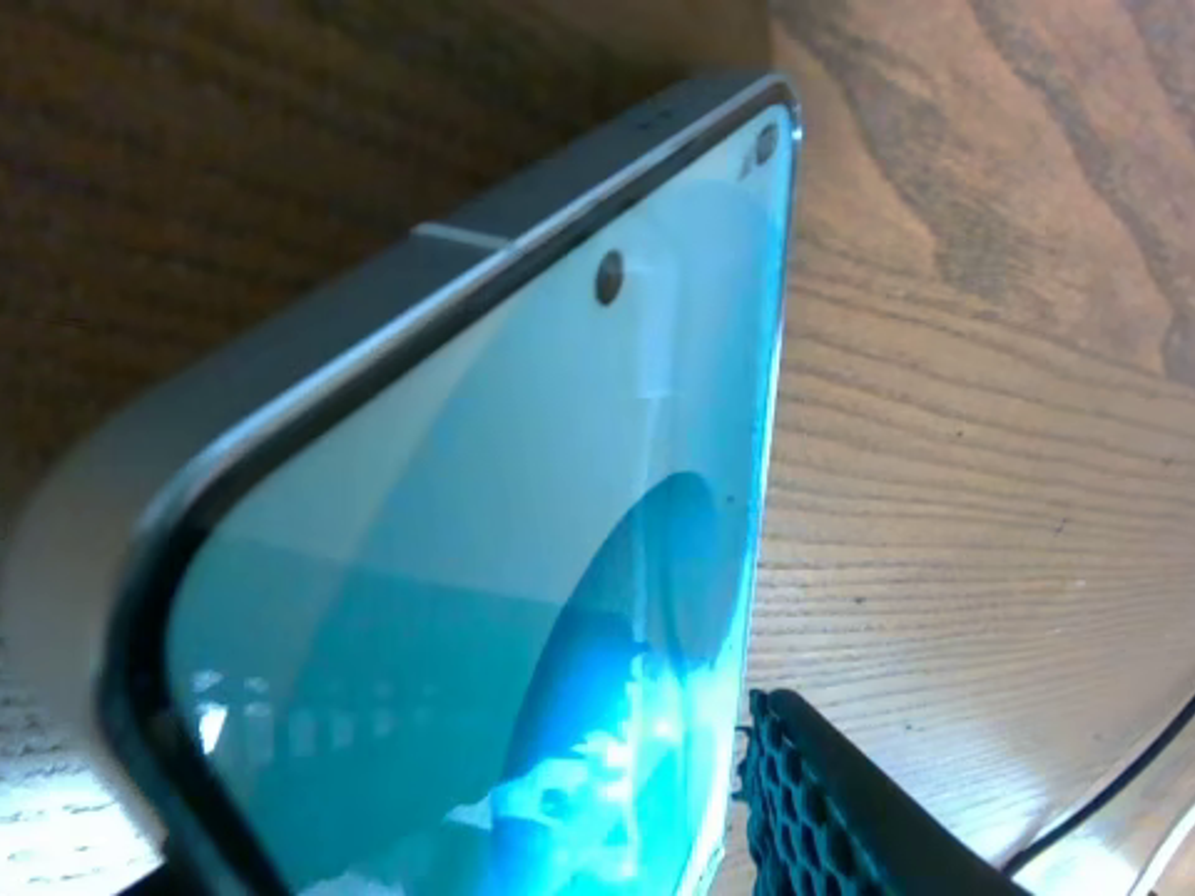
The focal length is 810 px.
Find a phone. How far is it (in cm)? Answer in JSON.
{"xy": [382, 568], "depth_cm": 6.1}
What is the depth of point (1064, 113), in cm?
10.2
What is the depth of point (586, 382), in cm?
6.9
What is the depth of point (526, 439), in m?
0.067
